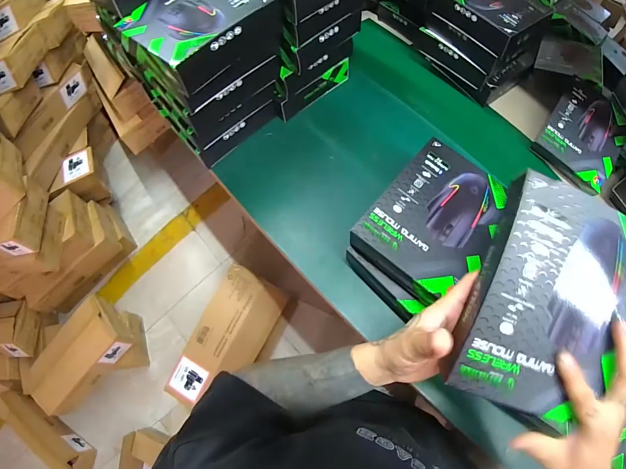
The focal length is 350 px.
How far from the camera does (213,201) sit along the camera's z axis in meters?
1.373

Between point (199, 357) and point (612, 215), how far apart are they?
1036mm

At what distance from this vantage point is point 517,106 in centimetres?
58.6

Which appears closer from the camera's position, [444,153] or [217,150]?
[444,153]

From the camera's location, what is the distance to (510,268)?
235 millimetres

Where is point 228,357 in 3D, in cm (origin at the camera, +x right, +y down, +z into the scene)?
(-25.4, 36.5, 98.3)

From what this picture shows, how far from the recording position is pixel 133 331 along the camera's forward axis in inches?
43.64

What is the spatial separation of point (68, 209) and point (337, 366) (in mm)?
1078

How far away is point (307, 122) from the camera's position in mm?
594

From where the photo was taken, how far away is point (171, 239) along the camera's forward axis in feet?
4.368

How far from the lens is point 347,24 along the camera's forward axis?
0.493 m

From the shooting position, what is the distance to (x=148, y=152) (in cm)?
142.8

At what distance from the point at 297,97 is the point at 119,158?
4.132 ft

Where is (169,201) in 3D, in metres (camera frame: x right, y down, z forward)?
(-0.587, -0.129, 1.345)

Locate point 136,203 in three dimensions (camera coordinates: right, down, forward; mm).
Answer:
(-756, -126, 1365)

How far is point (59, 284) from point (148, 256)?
0.391 metres

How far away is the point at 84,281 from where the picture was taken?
112.5 cm

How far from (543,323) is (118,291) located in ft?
4.692

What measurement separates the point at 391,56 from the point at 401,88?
3.48 inches
